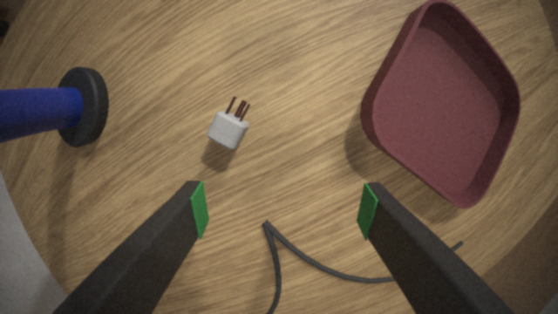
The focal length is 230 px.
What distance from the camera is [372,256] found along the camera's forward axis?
22.3cm

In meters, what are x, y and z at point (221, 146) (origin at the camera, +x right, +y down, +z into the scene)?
(-0.052, -0.009, 0.202)

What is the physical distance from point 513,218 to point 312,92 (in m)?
0.369

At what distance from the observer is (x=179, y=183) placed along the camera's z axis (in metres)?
0.210

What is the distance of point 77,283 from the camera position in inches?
10.09

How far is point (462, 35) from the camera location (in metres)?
0.166

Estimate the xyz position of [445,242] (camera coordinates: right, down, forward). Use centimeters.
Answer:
(20.8, 10.6, 22.1)

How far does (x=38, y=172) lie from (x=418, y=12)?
515 mm

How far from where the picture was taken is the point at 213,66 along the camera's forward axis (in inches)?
7.37

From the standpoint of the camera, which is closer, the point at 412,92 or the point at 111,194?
the point at 412,92

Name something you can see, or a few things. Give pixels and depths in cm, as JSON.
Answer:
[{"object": "tray", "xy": [443, 104], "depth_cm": 18.6}, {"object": "charger", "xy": [229, 126], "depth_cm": 16.7}]

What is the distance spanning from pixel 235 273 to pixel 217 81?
7.84 inches

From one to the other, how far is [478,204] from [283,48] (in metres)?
0.293

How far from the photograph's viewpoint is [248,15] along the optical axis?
6.97 inches

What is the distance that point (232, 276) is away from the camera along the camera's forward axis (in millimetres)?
231

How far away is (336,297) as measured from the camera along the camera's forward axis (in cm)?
23.6

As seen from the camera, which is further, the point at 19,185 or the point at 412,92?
the point at 19,185
